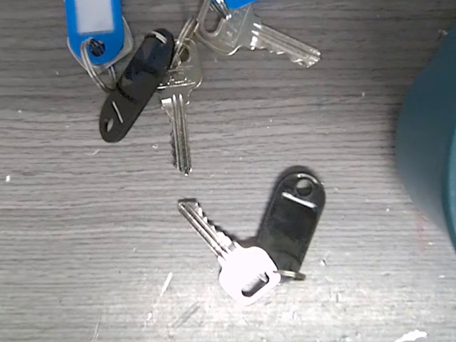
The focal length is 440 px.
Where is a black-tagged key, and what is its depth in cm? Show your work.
Location: (146, 70)
Edges: (104, 139), (171, 33)
Apparent span = sqrt((171 - 104)^2 + (139 - 33)^2) = 125 px
Actual span: about 4.8 cm
Distance from the camera = focal length * actual span / apparent span = 440 * 4.8 / 125 = 16.9 cm
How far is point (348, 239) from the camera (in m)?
0.195
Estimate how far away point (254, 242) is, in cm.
19.5
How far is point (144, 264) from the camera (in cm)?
19.6
